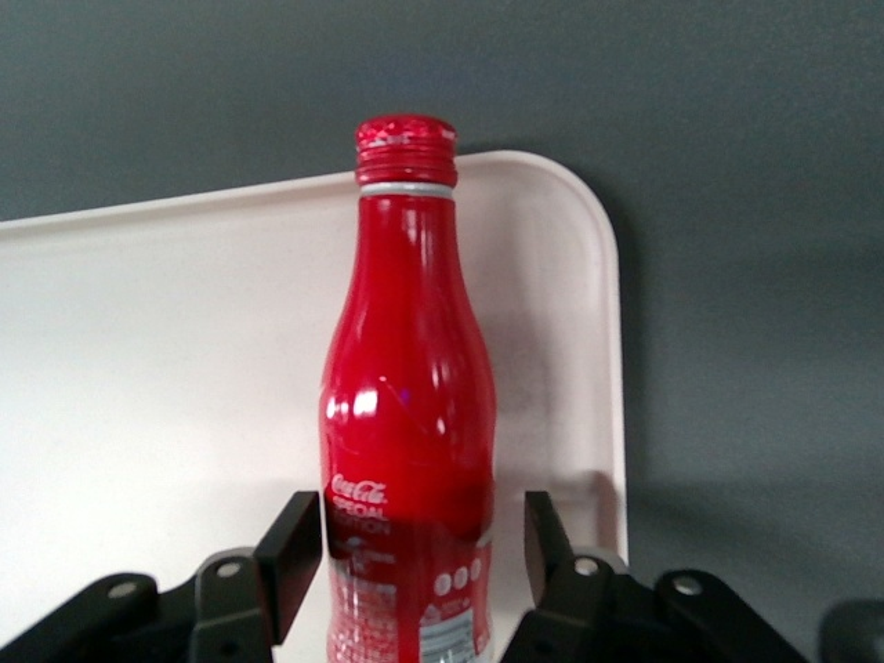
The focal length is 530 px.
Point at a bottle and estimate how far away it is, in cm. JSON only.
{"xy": [406, 401], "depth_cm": 13.4}
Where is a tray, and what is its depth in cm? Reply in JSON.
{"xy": [167, 325], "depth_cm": 22.5}
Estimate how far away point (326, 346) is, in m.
0.204
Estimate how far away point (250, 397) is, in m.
0.215
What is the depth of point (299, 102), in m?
0.202
